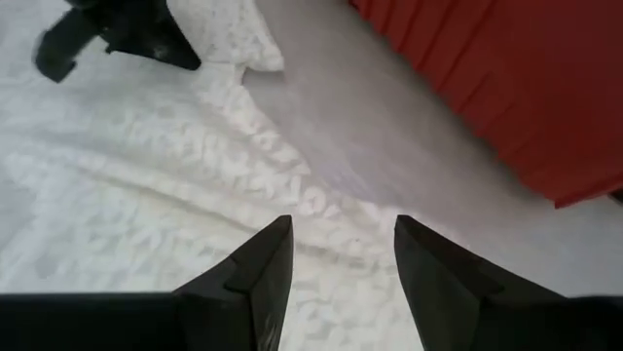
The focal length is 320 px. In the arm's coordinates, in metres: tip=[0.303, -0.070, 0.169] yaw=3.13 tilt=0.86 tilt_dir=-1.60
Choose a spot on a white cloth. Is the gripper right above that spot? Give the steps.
White cloth: pixel (152, 170)
Where the gripper would land: (320, 300)
Error right in the image ≈ -0.163 m
Error up in the image ≈ 0.117 m
Image right, in the arm's axes = (cos(yaw), sin(yaw)) = (cos(3.13), sin(3.13)) = (-1.000, 0.012)
Image up, in the arm's axes = (-sin(yaw), cos(yaw)) = (-0.012, -1.000)
Move = error right × image right + error up × image up = -0.163 × (-1.000, 0.012) + 0.117 × (-0.012, -1.000) = (0.162, -0.119) m
Goal = tip + move = (0.303, -0.070) + (0.162, -0.119) = (0.465, -0.189) m
Distance to move = √(0.162² + (-0.119)²) = 0.201 m
Lined up (within 0.02 m)? 0.201 ≥ 0.02, so no
